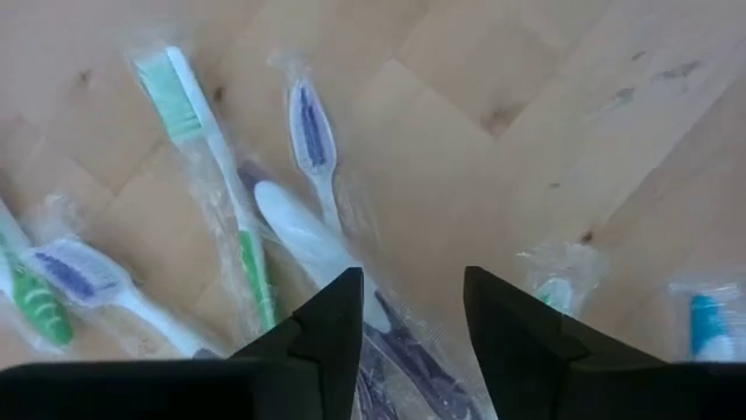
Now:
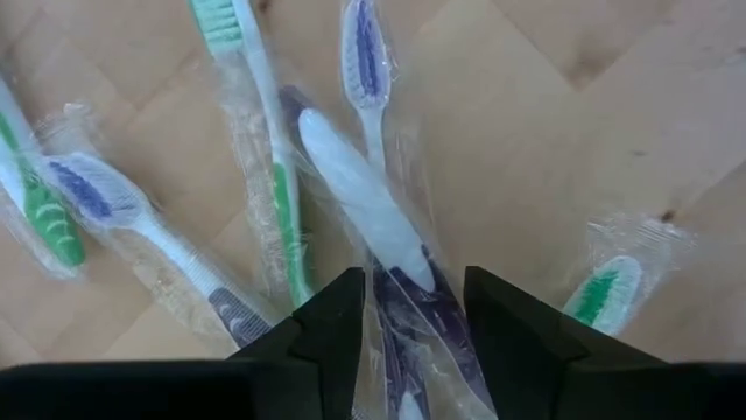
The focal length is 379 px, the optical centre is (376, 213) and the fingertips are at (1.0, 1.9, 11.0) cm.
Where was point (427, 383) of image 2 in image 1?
[398, 414]
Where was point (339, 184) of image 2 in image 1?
[298, 246]
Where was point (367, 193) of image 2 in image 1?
[324, 250]
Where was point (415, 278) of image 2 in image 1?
[371, 321]
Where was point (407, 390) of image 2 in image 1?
out of view
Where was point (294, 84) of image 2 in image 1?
[250, 160]
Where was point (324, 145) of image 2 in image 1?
[278, 215]
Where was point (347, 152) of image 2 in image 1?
[304, 216]
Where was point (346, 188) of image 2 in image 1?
[305, 248]
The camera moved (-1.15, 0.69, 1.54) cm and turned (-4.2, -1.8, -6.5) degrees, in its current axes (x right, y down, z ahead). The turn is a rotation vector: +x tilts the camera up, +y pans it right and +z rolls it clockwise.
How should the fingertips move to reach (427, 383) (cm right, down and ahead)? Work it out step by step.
Same point in image 1: (398, 414)
Lens distortion: small
Corrected for the turn = (398, 414) rotated by (4.2, 1.8, 6.5) degrees = (388, 382)
Shift in x = 388 − 427 = -39 px
Pixels from centre = 388 − 376 = 12 px
Depth = (focal length × move right − pixels from centre × move ahead) ÷ shift = (379 × (-1.15) − 12 × 1.54) ÷ (-39) = (-435.85 − 18.48) ÷ (-39) = -454.33 ÷ (-39) = 11.6 cm
Right of the camera = (x − centre x) × depth ÷ focal length = (427 − 376) × 11.6 ÷ 379 = 1.6 cm
Down from the camera = (y − centre y) × depth ÷ focal length = (383 − 213) × 11.6 ÷ 379 = 5.2 cm
From the fingertips = (right, down, depth) − fingertips = (1.6, 5.2, 11.6) − (1.0, 1.9, 11.0) = (0.6, 3.3, 0.6) cm
Would closing now pinch that exact spot? no
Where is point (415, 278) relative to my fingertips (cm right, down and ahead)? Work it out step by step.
Same point in image 1: (371, 321)
Lens distortion: small
Corrected for the turn = (371, 321) rotated by (4.2, 1.8, 6.5) degrees = (372, 291)
Shift in x = 372 − 415 = -43 px
Pixels from centre = 372 − 376 = -4 px
Depth = (focal length × move right − pixels from centre × move ahead) ÷ shift = (379 × (-1.15) − (-4) × 1.54) ÷ (-43) = (-435.85 − (-6.16)) ÷ (-43) = -429.69 ÷ (-43) = 10.0 cm
Right of the camera = (x − centre x) × depth ÷ focal length = (415 − 376) × 10.0 ÷ 379 = 1.0 cm
Down from the camera = (y − centre y) × depth ÷ focal length = (278 − 213) × 10.0 ÷ 379 = 1.7 cm
From the fingertips = (right, down, depth) − fingertips = (1.0, 1.7, 10.0) − (1.0, 1.9, 11.0) = (0.0, -0.2, -1.0) cm
Would closing now pinch that exact spot? yes
